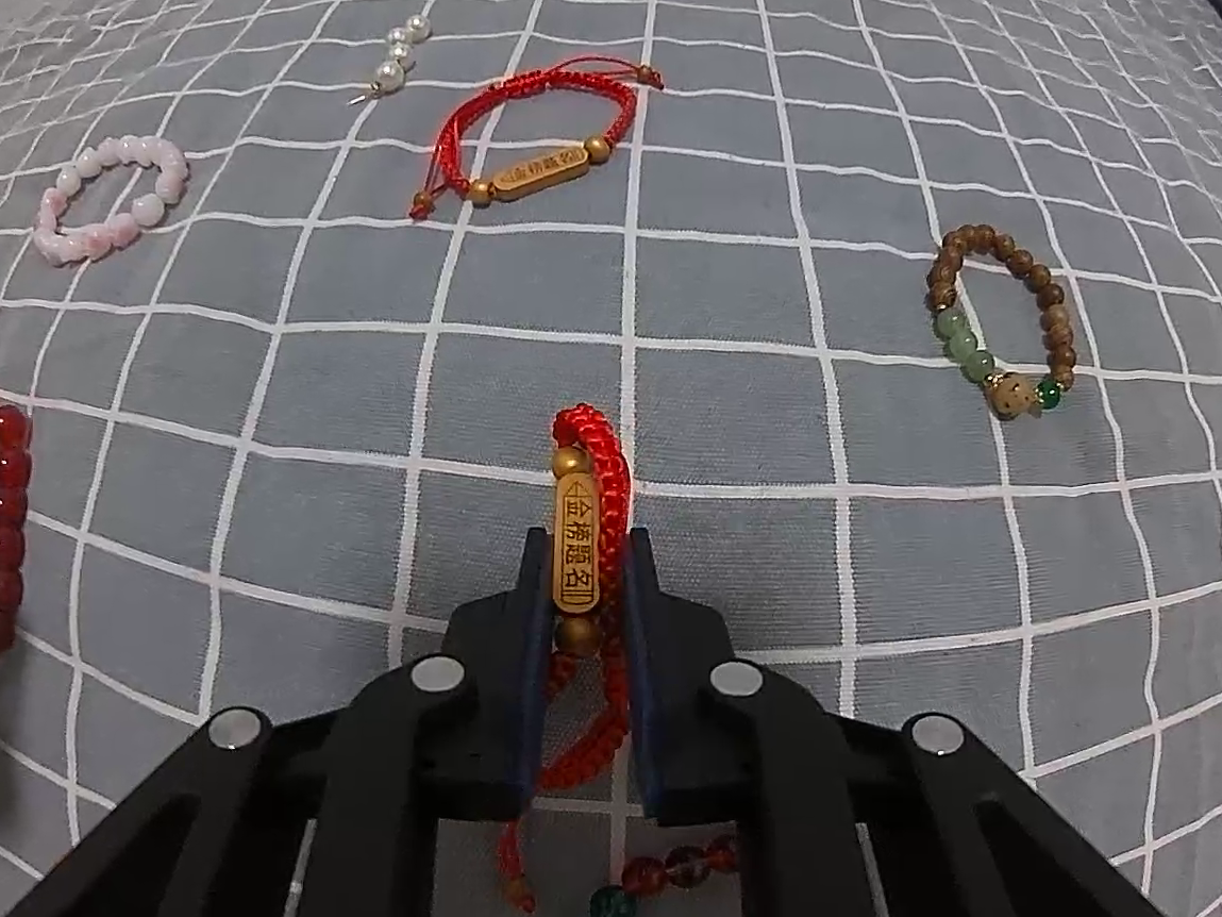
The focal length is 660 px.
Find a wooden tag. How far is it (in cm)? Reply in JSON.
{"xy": [579, 496], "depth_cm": 12.1}
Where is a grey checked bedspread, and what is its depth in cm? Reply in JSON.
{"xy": [904, 16], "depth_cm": 26.0}
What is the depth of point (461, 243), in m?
0.181
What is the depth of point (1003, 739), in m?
0.116
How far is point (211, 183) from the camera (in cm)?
19.8
